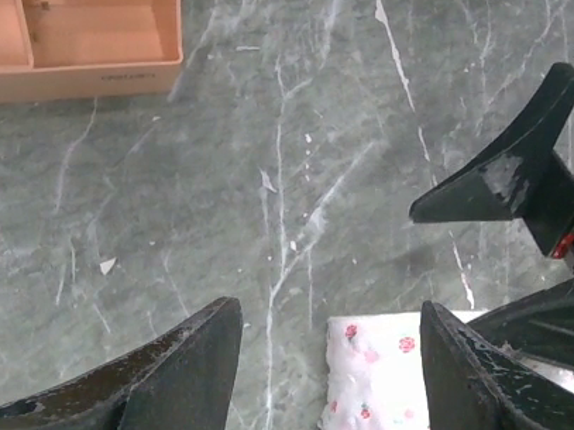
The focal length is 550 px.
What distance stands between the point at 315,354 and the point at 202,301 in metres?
0.087

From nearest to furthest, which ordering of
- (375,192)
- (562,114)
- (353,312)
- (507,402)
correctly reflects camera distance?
(507,402), (562,114), (353,312), (375,192)

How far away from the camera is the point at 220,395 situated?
13.2 centimetres

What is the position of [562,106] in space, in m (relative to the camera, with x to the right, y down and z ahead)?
(0.151, -0.060, 0.292)

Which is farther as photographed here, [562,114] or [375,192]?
[375,192]

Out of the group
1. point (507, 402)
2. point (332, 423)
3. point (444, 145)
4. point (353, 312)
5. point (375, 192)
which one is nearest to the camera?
point (507, 402)

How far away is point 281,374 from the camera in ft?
1.229

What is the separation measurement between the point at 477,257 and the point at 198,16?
285 mm

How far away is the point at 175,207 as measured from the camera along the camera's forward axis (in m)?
0.375

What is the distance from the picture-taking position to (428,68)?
470 mm

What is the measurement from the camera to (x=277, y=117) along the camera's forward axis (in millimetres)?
413

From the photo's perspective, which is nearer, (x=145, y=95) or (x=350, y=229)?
(x=145, y=95)

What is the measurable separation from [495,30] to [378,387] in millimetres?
366

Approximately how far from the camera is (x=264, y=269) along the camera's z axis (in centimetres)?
38.6

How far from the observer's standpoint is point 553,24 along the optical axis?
53.6cm

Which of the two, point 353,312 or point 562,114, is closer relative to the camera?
point 562,114

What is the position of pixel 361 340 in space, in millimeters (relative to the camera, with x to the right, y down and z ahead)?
(43, 72, 311)

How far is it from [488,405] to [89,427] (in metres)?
0.053

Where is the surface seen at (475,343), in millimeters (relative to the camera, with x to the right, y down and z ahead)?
(37, 25, 104)

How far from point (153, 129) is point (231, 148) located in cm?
5.3

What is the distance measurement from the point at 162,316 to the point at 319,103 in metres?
0.195

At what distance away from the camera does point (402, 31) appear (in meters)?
0.469

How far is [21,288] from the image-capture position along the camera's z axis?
33.6cm
